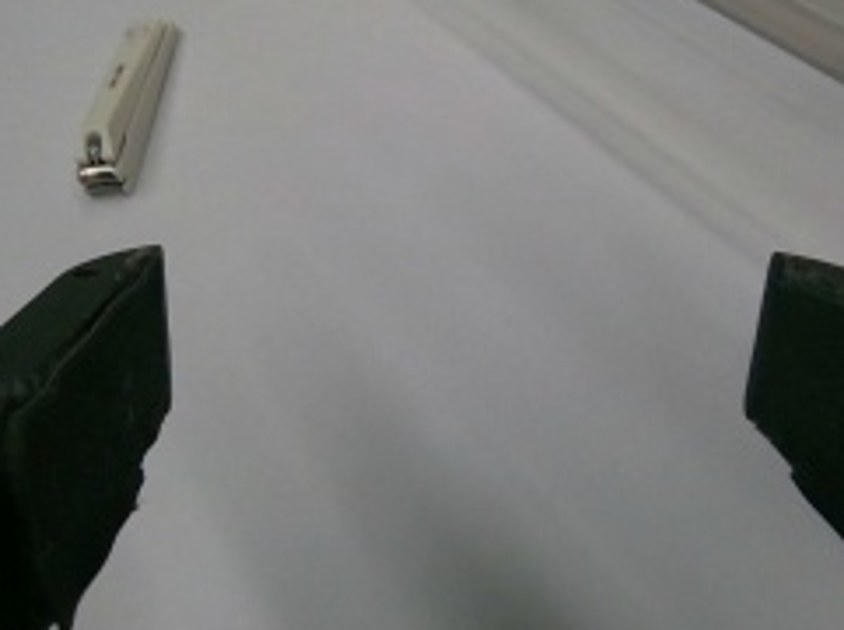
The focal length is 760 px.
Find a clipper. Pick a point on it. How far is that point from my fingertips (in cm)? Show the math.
Where the fingertips would meet: at (443, 289), depth ≈ 11.2 cm
Clipper: at (131, 99), depth ≈ 21.9 cm
Forward = object depth − fingertip depth = 21.9 − 11.2 = 10.7 cm
Right of the fingertips ≈ -8.1 cm
Down from the fingertips ≈ -4.7 cm
Distance = √(forward² + right² + down²) = √(10.7² + (-8.1)² + (-4.7)²) = 14.2 cm
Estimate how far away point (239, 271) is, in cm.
18.8
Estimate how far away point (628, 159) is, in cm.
19.2
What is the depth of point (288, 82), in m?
0.228
